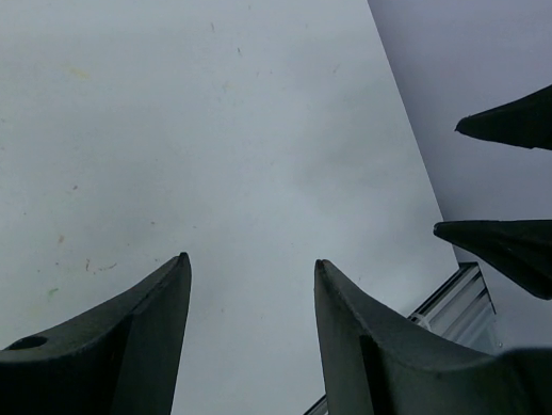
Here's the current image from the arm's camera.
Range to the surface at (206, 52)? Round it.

16 inches.

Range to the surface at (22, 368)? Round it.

2 inches.

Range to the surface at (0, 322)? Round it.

11 inches.

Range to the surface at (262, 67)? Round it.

18 inches.

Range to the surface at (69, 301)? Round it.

12 inches.

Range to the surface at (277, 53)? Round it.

19 inches.

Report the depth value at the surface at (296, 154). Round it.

19 inches.

